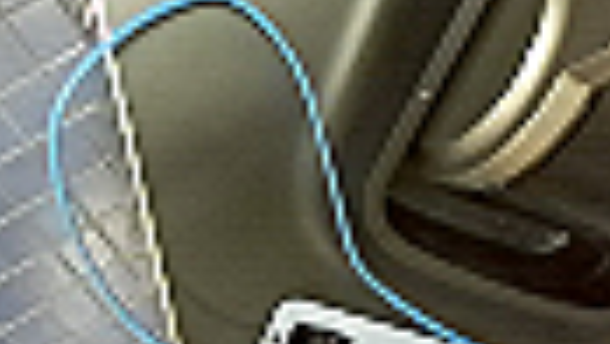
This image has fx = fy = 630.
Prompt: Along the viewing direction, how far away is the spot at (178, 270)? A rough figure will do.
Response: 0.34 m

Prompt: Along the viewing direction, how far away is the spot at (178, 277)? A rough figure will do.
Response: 0.34 m

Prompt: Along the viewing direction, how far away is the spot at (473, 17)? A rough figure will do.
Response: 0.30 m

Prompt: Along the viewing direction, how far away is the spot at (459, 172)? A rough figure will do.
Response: 0.30 m

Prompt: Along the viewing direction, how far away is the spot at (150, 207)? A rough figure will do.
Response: 0.32 m

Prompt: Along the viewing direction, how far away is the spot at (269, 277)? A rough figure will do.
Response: 0.35 m

